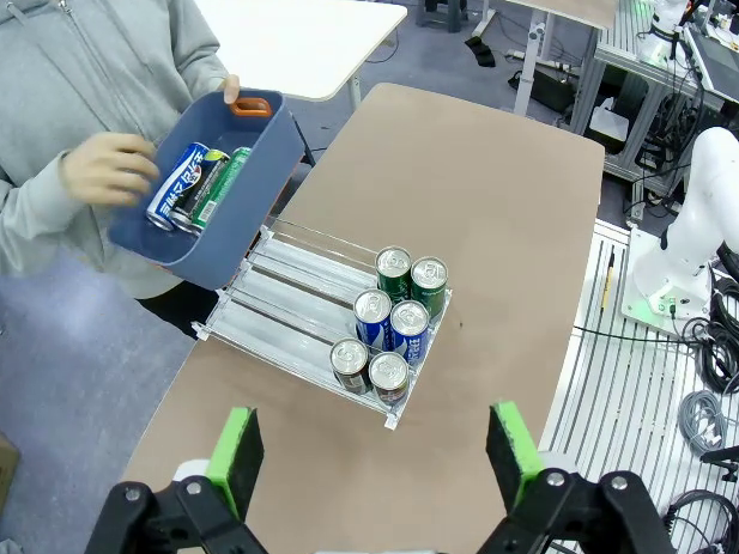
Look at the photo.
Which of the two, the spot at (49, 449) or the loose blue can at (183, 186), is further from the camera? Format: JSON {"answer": "spot at (49, 449)"}
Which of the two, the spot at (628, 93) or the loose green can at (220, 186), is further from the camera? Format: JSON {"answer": "spot at (628, 93)"}
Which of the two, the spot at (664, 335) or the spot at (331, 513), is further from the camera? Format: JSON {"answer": "spot at (664, 335)"}
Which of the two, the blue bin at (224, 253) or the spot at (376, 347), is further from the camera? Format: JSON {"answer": "spot at (376, 347)"}
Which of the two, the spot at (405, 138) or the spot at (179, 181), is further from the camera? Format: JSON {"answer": "spot at (405, 138)"}
